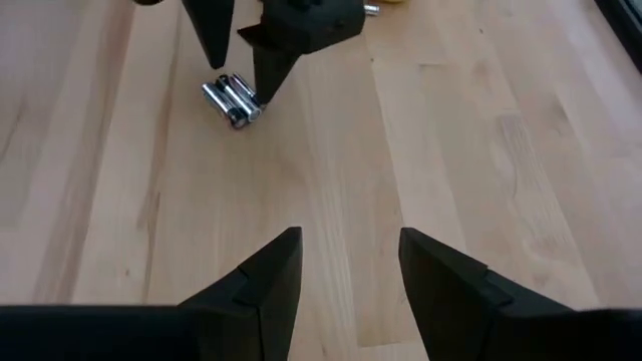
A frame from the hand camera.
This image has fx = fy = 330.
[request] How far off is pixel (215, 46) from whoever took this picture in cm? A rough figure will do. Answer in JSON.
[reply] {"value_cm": 27}
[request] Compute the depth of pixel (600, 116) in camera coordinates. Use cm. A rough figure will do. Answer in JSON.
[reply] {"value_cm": 32}
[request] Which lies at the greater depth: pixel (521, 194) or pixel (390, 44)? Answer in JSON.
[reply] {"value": "pixel (390, 44)"}
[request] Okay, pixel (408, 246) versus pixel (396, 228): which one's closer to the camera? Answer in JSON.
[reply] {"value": "pixel (408, 246)"}
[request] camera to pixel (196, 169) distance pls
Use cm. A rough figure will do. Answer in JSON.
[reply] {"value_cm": 26}
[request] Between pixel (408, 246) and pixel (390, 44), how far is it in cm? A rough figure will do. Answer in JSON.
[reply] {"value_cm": 30}
